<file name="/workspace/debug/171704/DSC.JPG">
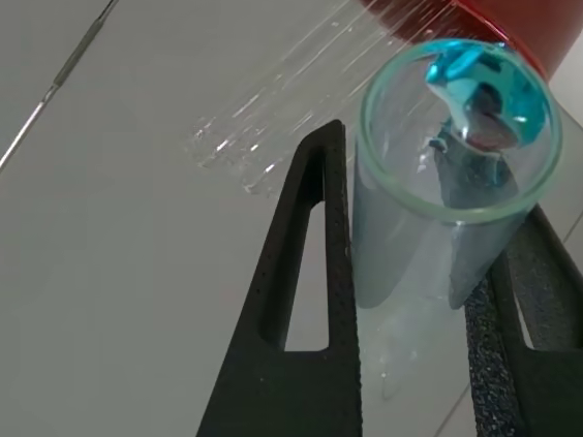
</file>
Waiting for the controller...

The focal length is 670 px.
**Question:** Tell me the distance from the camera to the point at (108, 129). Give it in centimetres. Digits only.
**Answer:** 41.2

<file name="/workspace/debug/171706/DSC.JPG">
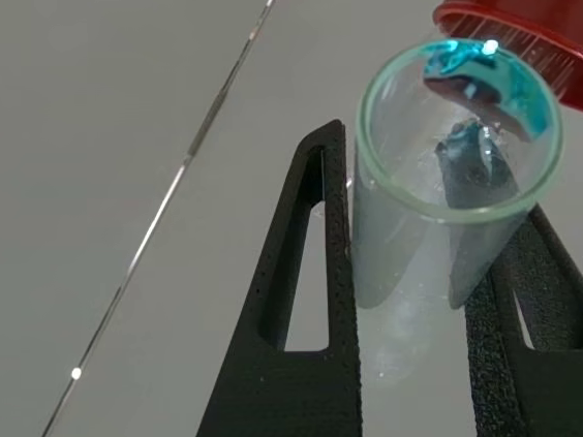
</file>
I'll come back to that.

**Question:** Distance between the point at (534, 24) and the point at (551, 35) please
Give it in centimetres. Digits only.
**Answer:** 0.6

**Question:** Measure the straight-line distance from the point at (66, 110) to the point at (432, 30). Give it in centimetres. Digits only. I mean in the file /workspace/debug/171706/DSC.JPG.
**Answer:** 24.2

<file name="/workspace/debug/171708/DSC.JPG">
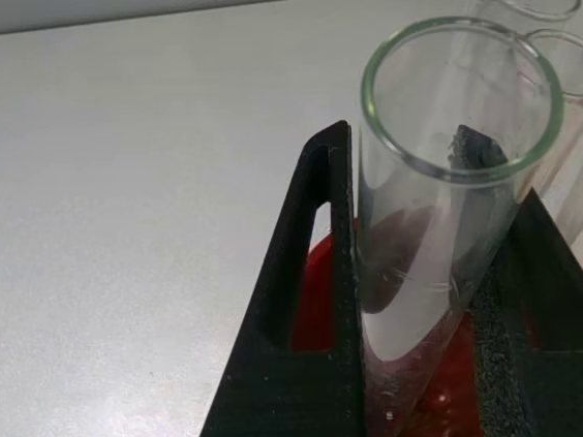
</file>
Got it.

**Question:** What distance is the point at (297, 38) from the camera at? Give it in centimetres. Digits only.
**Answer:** 35.0

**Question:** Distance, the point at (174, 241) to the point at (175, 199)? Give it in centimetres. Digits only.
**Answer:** 2.2

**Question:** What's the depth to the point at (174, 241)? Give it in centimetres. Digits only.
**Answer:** 31.9

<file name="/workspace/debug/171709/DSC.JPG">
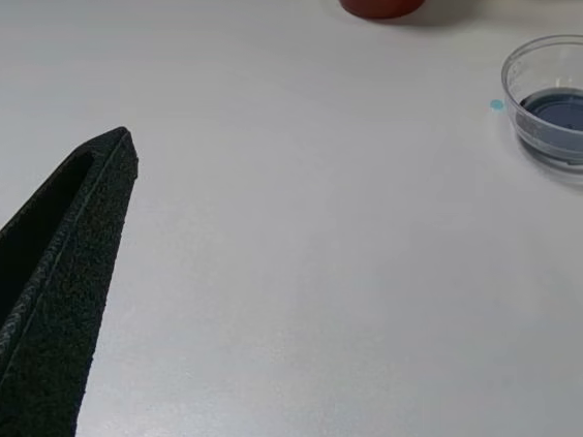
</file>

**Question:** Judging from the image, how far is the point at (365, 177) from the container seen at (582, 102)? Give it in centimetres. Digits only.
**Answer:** 14.8

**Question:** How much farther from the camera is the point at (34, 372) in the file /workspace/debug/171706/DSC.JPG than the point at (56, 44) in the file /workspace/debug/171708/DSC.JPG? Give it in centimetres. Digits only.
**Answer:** 6.4

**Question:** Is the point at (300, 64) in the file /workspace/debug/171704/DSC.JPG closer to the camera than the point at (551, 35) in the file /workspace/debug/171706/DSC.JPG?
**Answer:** No.

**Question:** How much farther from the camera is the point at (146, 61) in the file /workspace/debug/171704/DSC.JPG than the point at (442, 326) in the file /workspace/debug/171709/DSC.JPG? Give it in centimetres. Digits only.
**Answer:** 8.8

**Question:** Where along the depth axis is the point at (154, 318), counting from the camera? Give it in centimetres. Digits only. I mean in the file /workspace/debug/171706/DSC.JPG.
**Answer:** 45.4

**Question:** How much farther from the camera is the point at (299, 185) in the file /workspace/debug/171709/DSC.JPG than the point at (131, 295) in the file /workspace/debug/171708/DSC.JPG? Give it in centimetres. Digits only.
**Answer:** 7.7

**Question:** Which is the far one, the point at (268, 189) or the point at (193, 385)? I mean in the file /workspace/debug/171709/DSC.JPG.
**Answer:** point at (268, 189)

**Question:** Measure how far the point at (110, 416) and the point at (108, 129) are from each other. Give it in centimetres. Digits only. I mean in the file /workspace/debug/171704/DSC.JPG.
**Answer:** 19.9

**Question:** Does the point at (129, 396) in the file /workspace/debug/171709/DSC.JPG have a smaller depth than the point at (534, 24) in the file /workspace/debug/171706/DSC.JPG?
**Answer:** No.

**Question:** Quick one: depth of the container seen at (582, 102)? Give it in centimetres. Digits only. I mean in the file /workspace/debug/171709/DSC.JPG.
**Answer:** 40.2

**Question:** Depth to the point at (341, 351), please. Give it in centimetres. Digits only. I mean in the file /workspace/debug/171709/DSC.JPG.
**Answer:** 31.7

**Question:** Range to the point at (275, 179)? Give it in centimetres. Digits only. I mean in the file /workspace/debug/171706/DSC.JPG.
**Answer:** 44.7

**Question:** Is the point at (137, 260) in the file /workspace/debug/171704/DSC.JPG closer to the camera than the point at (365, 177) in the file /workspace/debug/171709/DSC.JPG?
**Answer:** No.

